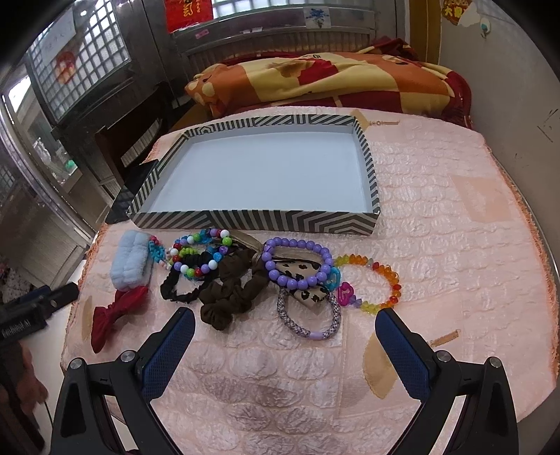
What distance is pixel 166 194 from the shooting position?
31.2cm

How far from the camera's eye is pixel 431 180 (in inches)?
10.24

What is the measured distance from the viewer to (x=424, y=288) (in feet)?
0.61

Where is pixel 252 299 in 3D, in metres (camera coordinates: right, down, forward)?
(-0.027, 0.047, 0.193)

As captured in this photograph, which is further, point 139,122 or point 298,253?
point 139,122

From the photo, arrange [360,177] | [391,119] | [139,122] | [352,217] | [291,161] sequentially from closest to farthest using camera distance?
[352,217] < [360,177] < [291,161] < [391,119] < [139,122]

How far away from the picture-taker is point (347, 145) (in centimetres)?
31.3

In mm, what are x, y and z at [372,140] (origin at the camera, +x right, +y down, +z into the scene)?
(157, -187, 322)

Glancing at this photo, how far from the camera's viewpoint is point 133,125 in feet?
1.38

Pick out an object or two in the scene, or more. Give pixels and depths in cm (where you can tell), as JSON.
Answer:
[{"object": "patterned blanket", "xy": [333, 81], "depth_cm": 32.4}, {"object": "purple bead bracelet", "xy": [298, 263]}, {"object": "red bow", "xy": [112, 315], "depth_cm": 19.2}, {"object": "woven band", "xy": [308, 315]}, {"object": "orange bead bracelet", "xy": [381, 280]}, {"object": "empty striped tray", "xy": [252, 222], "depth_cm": 23.0}]

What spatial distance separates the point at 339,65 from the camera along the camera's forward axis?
31.5 centimetres

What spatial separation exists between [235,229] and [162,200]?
162 millimetres

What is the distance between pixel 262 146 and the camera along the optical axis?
1.112ft

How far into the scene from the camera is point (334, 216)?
20.2cm

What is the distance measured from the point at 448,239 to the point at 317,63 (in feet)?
1.35

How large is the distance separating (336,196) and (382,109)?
27.9 cm

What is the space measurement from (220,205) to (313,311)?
0.18 m

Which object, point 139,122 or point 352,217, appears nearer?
point 352,217
